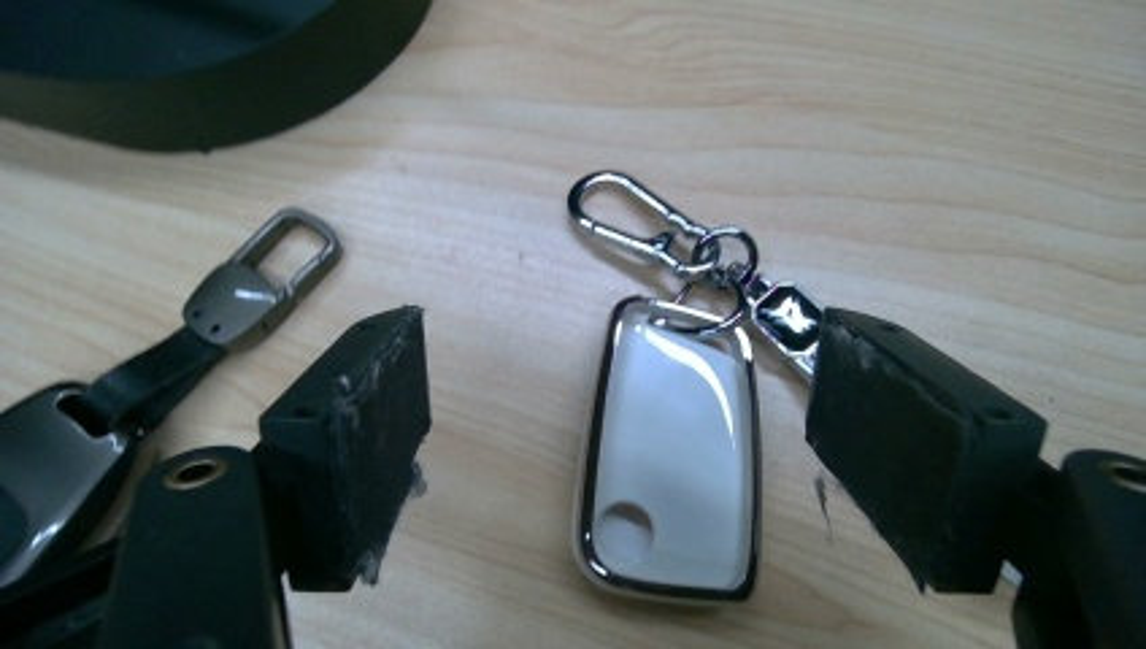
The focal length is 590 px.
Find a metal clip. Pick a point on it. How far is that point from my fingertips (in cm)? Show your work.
Where the fingertips would meet: pixel (618, 358), depth ≈ 11.2 cm
Metal clip: pixel (236, 306), depth ≈ 14.9 cm
Forward = object depth - fingertip depth = 14.9 - 11.2 = 3.7 cm
Right of the fingertips ≈ -9.4 cm
Down from the fingertips ≈ -1.1 cm
Distance = sqrt(forward^2 + right^2 + down^2) = sqrt(3.7^2 + (-9.4)^2 + (-1.1)^2) = 10.2 cm
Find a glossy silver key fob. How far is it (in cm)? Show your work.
Position in the image: (666, 525)
Edge pixels: (660, 595), (689, 310)
Size in the image = sqrt((689 - 660)^2 + (595 - 310)^2) = 286 px
True size ≈ 6.5 cm
Depth = focal length * true size / size in the image = 590 * 6.5 / 286 = 13.4 cm
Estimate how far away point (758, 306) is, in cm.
14.9
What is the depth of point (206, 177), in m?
0.171
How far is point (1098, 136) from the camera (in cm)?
17.7
